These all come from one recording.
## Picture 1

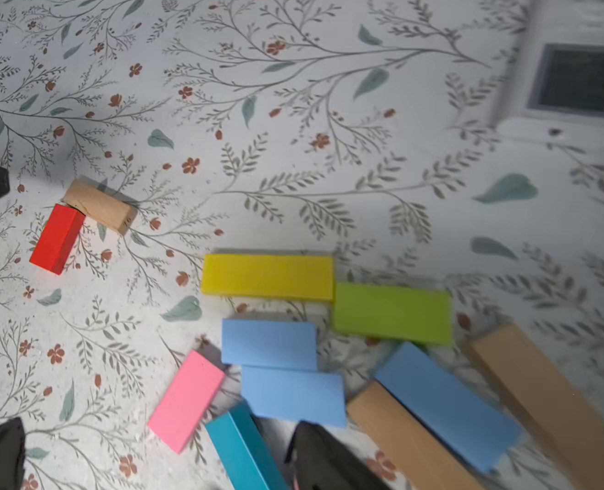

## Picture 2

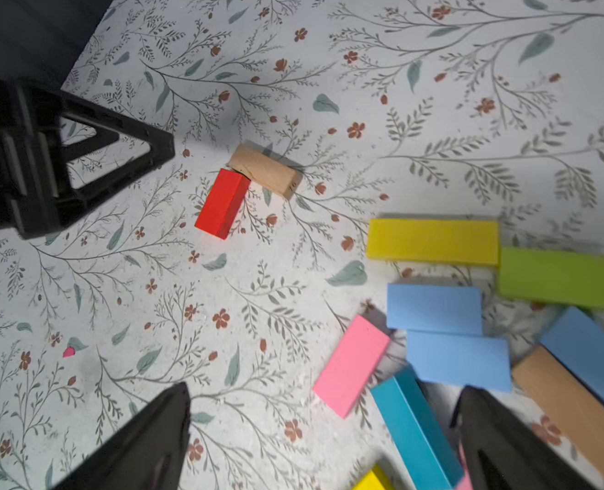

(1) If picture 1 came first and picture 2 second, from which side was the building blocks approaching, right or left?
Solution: Left.
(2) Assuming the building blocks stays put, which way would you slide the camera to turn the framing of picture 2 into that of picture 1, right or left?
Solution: Right.
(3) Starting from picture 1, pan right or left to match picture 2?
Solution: Left.
